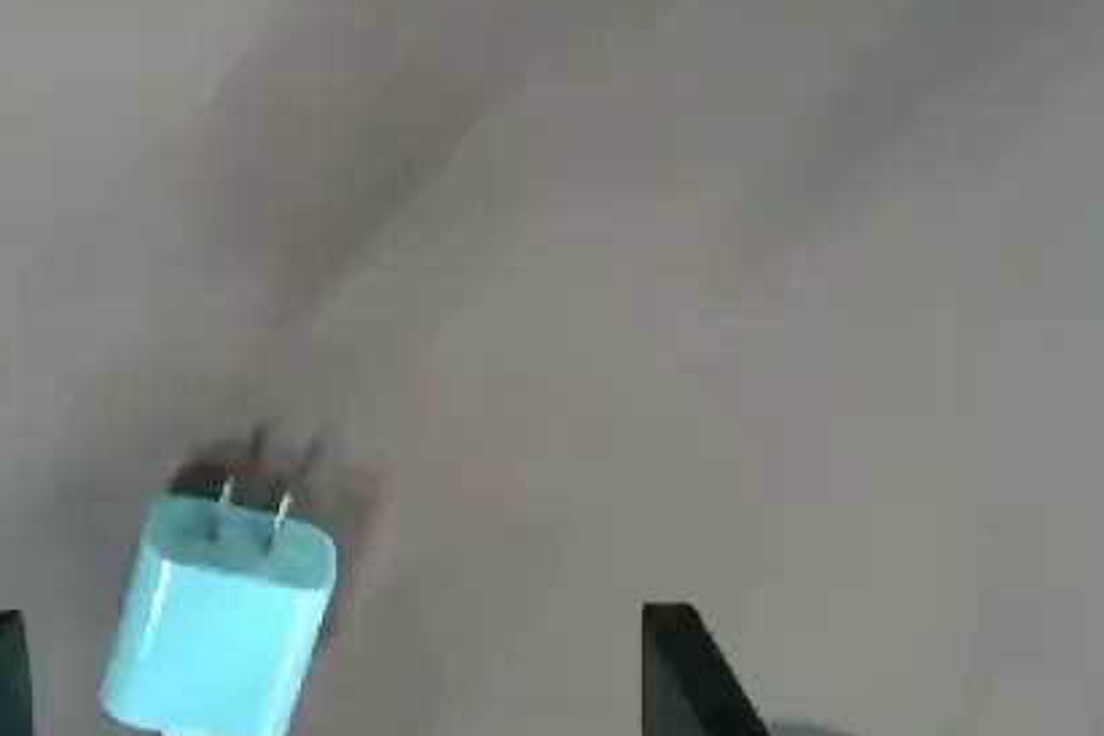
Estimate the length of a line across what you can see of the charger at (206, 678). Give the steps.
Real span ~ 4.1 cm
Endpoints: (114, 651), (295, 705)
Span in the image = sqrt((295 - 114)**2 + (705 - 651)**2) = 189 px
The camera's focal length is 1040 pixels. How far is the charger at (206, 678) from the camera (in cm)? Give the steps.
Depth = focal length * real span / span in the image = 1040 * 4.1 / 189 = 22.6 cm
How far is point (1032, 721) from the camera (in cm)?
28.2
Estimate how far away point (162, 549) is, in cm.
21.7
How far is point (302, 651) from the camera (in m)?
0.225
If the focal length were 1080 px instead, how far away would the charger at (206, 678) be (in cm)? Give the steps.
Depth = focal length * real span / span in the image = 1080 * 4.1 / 189 = 23.4 cm
